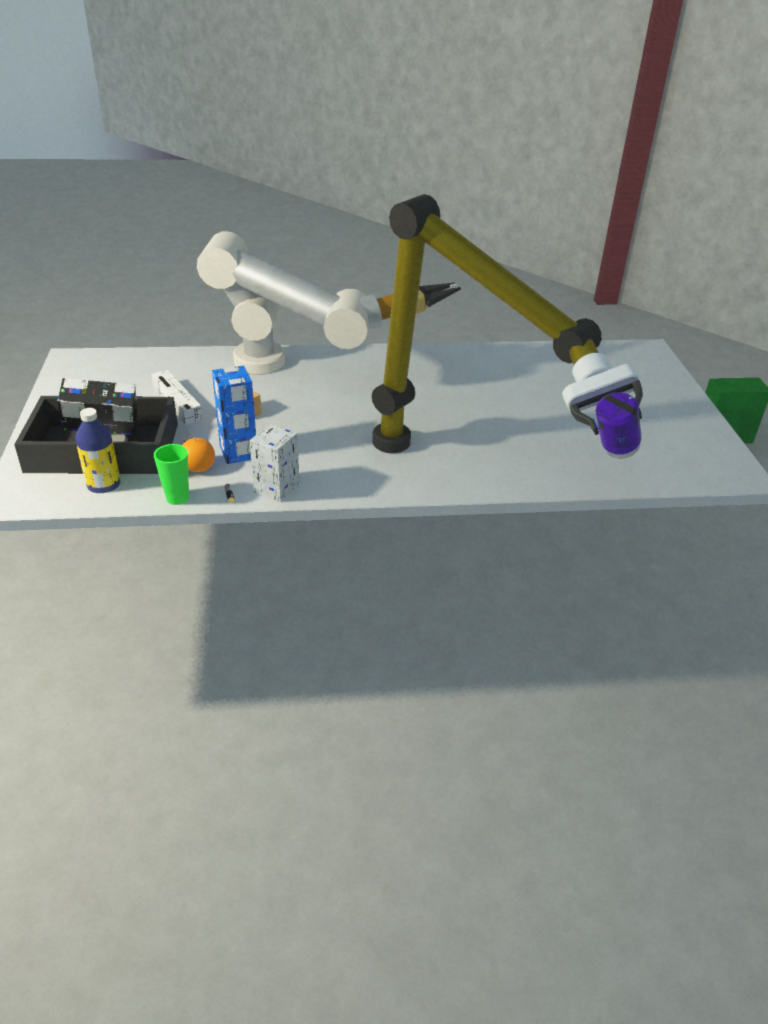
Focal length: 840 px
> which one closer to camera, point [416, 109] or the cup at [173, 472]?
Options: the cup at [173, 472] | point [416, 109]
the cup at [173, 472]
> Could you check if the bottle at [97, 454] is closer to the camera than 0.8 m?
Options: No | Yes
No
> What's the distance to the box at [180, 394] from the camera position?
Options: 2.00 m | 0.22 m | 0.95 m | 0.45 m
2.00 m
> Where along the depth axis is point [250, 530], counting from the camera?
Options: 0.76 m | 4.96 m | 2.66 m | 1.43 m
2.66 m
